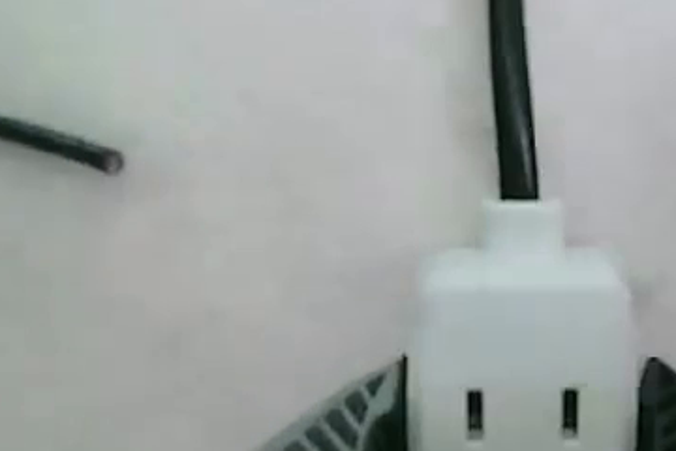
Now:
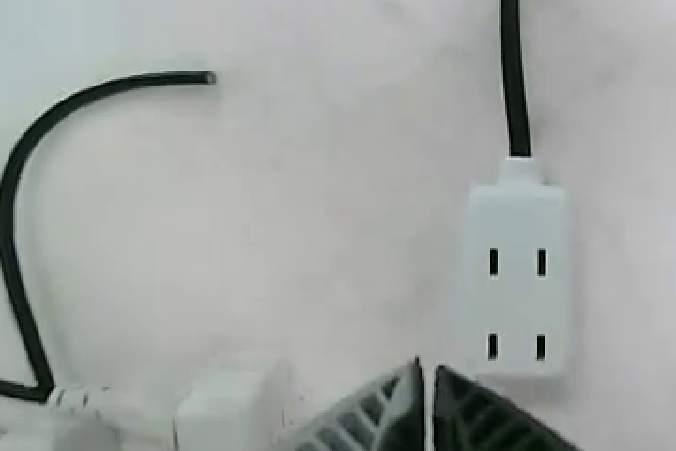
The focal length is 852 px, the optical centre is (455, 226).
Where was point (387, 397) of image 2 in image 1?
on the gripper
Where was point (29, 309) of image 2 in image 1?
out of view
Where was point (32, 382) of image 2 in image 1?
out of view
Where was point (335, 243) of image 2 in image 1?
out of view
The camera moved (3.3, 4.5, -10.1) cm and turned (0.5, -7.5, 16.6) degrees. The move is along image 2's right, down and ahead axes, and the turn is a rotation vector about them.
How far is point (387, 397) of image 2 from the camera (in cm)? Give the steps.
Same point in image 1: it moves with the camera, so can't triangulate
Depth by eye ≈ 12.4 cm
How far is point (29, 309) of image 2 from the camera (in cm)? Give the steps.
Same point in image 1: out of view, so can't triangulate
Depth by eye ≈ 23.0 cm
